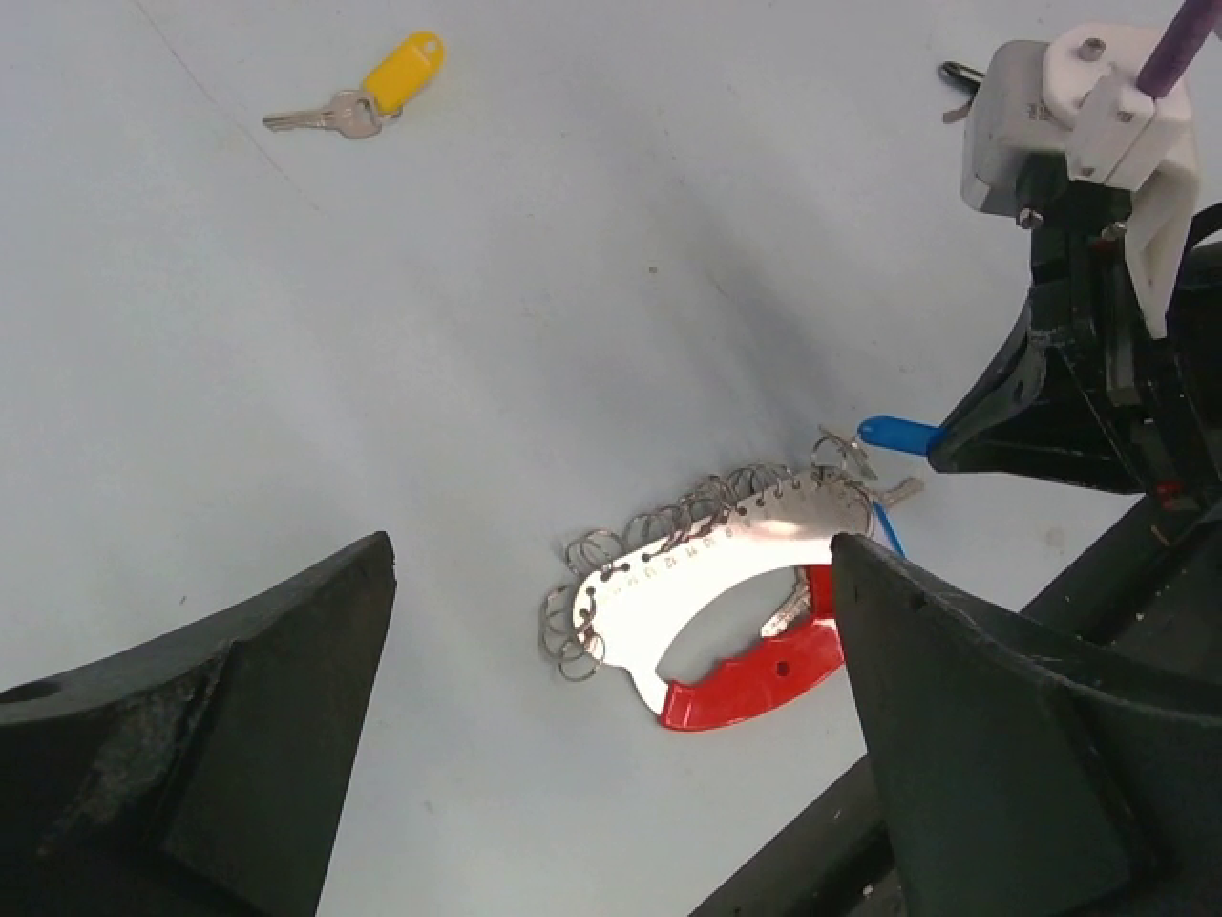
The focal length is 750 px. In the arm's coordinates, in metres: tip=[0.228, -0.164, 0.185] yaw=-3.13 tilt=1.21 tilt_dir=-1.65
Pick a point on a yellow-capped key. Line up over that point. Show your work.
Yellow-capped key: pixel (401, 73)
Spot straight below the gripper: (514, 634)
Offset right in the picture: about -0.067 m
Offset up in the picture: about 0.264 m
Picture right, in the arm's axes = (cos(yaw), sin(yaw)) = (cos(-3.13), sin(-3.13)) = (-1.000, -0.012)
Picture up, in the arm's axes = (-sin(yaw), cos(yaw)) = (0.012, -1.000)
Move = offset right * picture right + offset up * picture up = -0.067 * (-1.000, -0.012) + 0.264 * (0.012, -1.000) = (0.070, -0.263) m
New position = tip + move = (0.228, -0.164) + (0.070, -0.263) = (0.298, -0.427) m
Distance to move = sqrt(0.070^2 + (-0.263)^2) = 0.272 m
Lined up already (within 0.02 m)? 0.272 >= 0.02, so no
